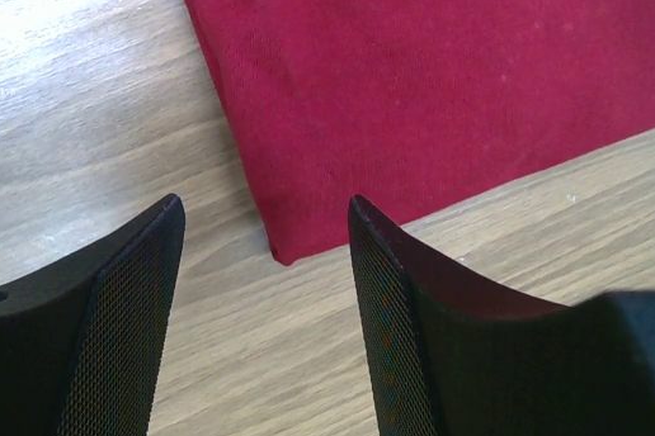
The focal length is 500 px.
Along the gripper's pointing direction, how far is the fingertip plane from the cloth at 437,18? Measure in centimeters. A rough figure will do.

The cloth at 437,18 is 7 centimeters ahead.

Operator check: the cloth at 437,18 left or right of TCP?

Right, as far as I can tell.

